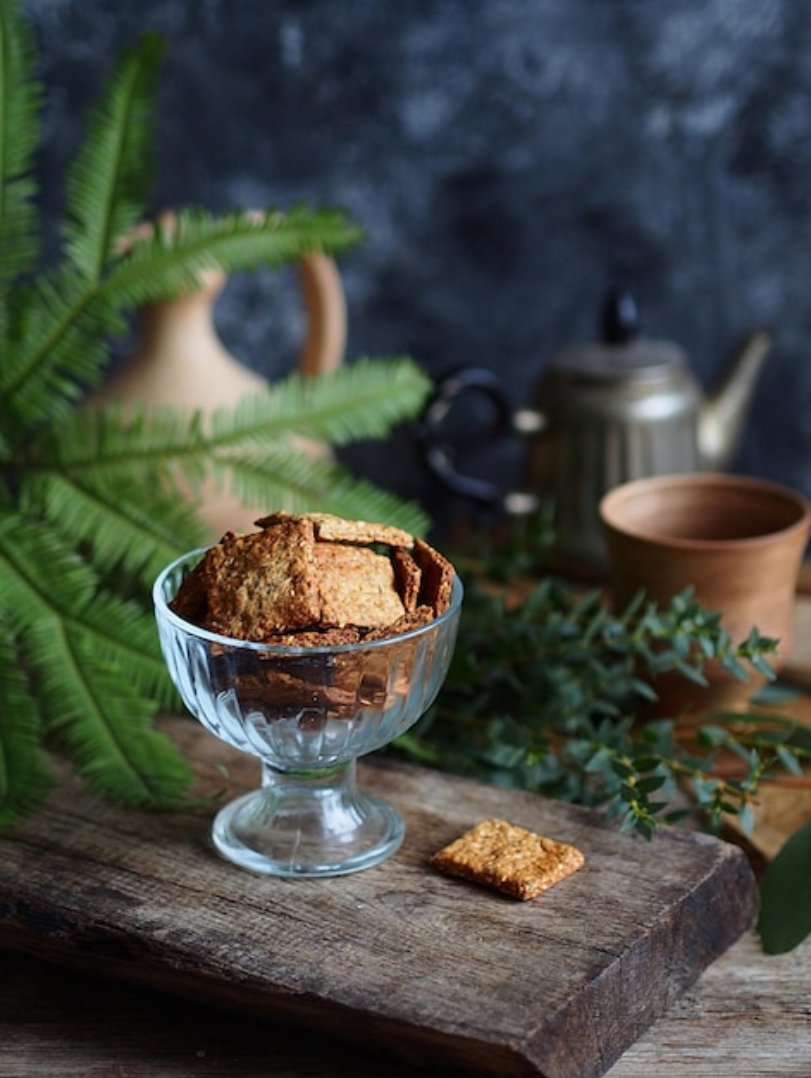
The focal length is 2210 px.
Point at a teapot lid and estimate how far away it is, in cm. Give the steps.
Position in the image: (622, 348)
Endpoints: (562, 352), (682, 350)
Size in the image = √((682 − 562)² + (352 − 350)²) = 120 px
Physical size ≈ 6.5 cm
Distance = focal length × physical size / size in the image = 2210 × 6.5 / 120 = 119.7 cm
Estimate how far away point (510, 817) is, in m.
0.895
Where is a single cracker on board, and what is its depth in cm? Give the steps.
Position in the image: (508, 858)
Endpoints: (436, 853), (582, 865)
Size in the image = √((582 − 436)² + (865 − 853)²) = 146 px
Physical size ≈ 5.7 cm
Distance = focal length × physical size / size in the image = 2210 × 5.7 / 146 = 86.3 cm
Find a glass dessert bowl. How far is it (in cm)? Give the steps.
Position in the image: (305, 732)
Endpoints: (202, 553), (367, 867)
Size in the image = √((367 − 202)² + (867 − 553)²) = 355 px
Physical size ≈ 13.5 cm
Distance = focal length × physical size / size in the image = 2210 × 13.5 / 355 = 84.0 cm
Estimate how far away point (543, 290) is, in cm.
130.2
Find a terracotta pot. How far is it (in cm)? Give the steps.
Position in the image: (214, 371)
Endpoints: (90, 402), (338, 274)
Size in the image = √((338 − 90)² + (402 − 274)²) = 279 px
Physical size ≈ 14.4 cm
Distance = focal length × physical size / size in the image = 2210 × 14.4 / 279 = 114.1 cm
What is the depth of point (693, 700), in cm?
101.1
